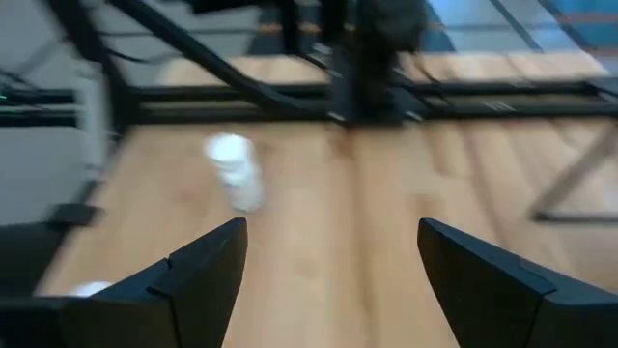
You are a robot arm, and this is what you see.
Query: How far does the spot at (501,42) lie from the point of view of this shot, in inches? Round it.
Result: 85 inches from the camera.
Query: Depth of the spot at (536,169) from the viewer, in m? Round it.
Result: About 0.39 meters.
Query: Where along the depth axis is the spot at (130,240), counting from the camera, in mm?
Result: 350 millimeters or so.
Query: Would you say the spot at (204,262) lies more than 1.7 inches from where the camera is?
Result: yes
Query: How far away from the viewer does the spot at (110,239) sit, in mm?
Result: Roughly 352 millimeters.
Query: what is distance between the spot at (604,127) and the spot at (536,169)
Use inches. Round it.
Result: Approximately 6 inches.
